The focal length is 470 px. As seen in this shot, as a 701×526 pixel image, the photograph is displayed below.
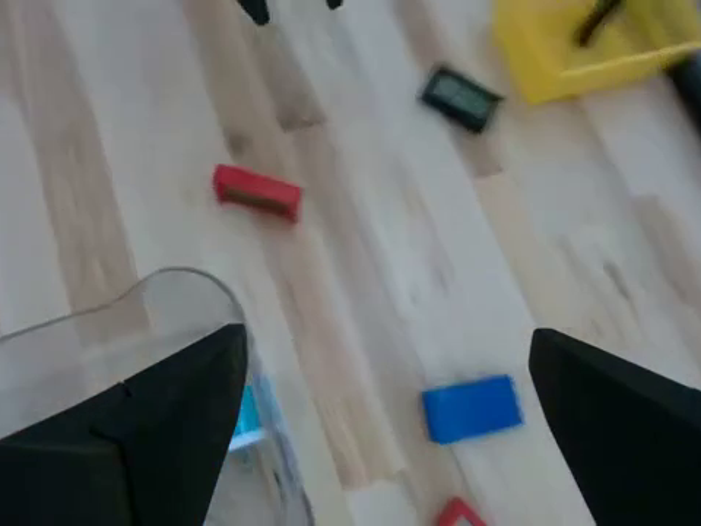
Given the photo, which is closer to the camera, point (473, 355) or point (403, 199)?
point (473, 355)

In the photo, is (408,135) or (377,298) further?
(408,135)

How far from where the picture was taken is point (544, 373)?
0.100 metres

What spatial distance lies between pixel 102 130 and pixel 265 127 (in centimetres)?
12.2

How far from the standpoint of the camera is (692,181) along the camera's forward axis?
415 millimetres

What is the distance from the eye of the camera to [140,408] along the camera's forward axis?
6.6 centimetres

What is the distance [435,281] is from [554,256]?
0.332ft

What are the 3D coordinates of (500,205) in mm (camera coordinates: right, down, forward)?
(121, -47, 383)

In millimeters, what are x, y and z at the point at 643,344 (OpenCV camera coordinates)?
(227, 63, 365)

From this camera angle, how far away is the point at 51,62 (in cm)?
36.5

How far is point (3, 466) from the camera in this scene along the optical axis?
0.040 metres

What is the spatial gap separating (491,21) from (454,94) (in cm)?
10.2

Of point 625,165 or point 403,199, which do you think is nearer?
point 403,199

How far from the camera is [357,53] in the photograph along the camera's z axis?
1.329 ft

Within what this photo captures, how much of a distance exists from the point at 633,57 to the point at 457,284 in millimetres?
225

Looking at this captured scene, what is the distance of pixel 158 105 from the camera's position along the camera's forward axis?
14.44 inches

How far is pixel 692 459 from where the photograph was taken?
63 mm
